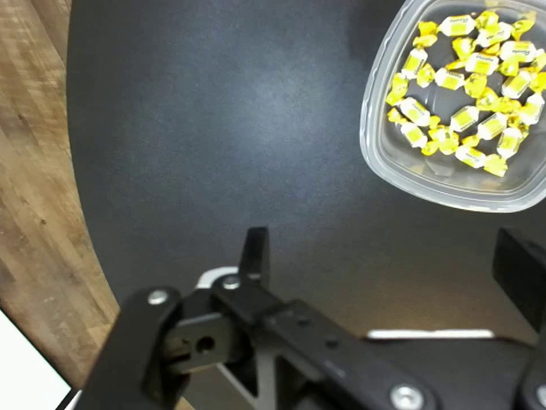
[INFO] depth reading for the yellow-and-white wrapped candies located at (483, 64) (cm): 35.0
